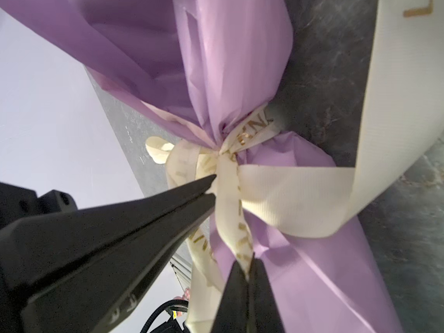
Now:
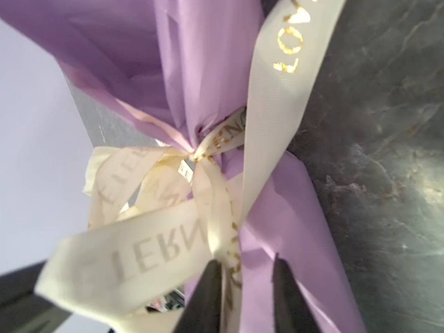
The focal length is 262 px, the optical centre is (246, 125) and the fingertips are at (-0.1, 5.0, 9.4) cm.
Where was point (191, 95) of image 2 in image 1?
[214, 92]
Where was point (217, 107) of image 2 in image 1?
[240, 103]
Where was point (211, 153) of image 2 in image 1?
[235, 150]
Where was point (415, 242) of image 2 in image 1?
out of view
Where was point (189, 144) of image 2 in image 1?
[213, 141]
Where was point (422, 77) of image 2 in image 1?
out of view
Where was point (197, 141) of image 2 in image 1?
[220, 138]
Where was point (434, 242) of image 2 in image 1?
out of view
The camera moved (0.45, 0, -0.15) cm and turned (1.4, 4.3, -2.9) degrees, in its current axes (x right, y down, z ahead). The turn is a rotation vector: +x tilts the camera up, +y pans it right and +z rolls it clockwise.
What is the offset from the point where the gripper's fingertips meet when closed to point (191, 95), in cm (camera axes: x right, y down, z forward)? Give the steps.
Match in image 1: (214, 92)
Lens distortion: small
Corrected for the turn = (214, 92) rotated by (-1.4, -4.3, 2.9) degrees = (196, 96)
Disparity in x = 196 − 191 = 5 px, too small to triangulate
Depth ≈ 9.8 cm
Right of the camera = (x − centre x) × depth / focal length = (191 − 246) × 9.8 / 262 = -2.1 cm
Down from the camera = (y − centre y) × depth / focal length = (95 − 125) × 9.8 / 262 = -1.1 cm
Offset = (right, down, depth) − fingertips = (-2.1, -1.1, 9.8) − (-0.1, 5.0, 9.4) = (-2.0, -6.1, 0.4) cm
Would the fingertips close on that exact spot? no
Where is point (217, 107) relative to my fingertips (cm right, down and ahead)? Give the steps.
Match in image 1: (240, 103)
Lens distortion: small
Corrected for the turn = (240, 103) rotated by (-1.4, -4.3, 2.9) degrees = (221, 109)
Disparity in x = 221 − 217 = 4 px, too small to triangulate
Depth ≈ 10.7 cm
Right of the camera = (x − centre x) × depth / focal length = (217 − 246) × 10.7 / 262 = -1.2 cm
Down from the camera = (y − centre y) × depth / focal length = (107 − 125) × 10.7 / 262 = -0.7 cm
Offset = (right, down, depth) − fingertips = (-1.2, -0.7, 10.7) − (-0.1, 5.0, 9.4) = (-1.1, -5.7, 1.3) cm
Would the fingertips close on that exact spot? no
